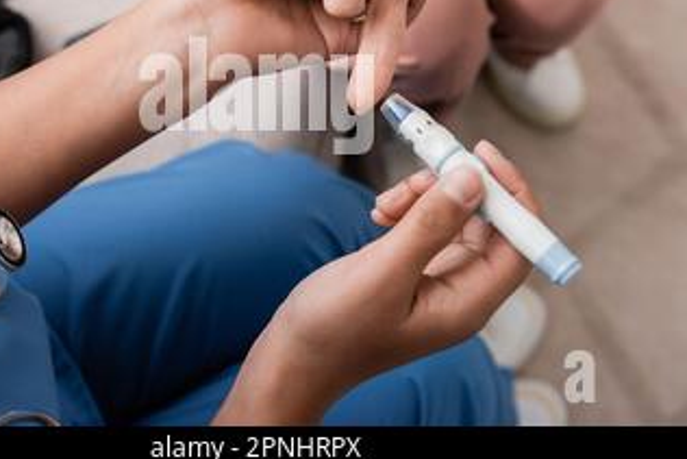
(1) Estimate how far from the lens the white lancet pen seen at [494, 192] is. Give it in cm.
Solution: roughly 73.1 cm
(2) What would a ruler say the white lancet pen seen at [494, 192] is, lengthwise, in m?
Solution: roughly 0.125 m
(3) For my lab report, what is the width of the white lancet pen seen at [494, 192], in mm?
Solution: roughly 17 mm
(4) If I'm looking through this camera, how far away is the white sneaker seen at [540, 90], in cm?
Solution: roughly 125.4 cm
